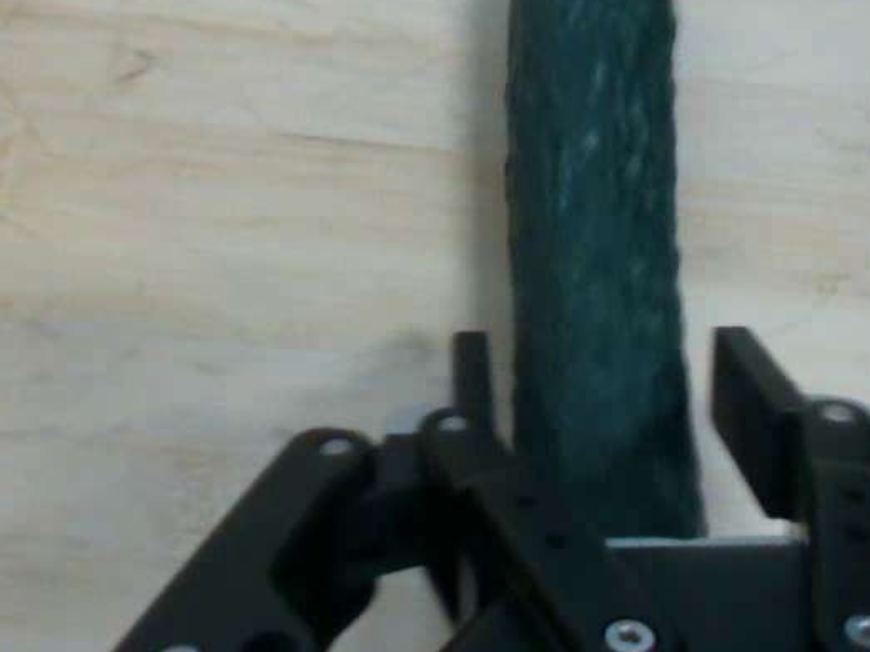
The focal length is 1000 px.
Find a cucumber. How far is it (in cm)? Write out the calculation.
Pixel: (594, 172)
Edges: (508, 209), (674, 201)
Apparent size = √((674 - 508)² + (209 - 201)²) = 166 px
Real size ≈ 3.3 cm
Distance = focal length × real size / apparent size = 1000 × 3.3 / 166 = 19.9 cm
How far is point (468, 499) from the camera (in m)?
0.125
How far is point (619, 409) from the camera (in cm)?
18.6
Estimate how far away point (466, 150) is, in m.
0.232
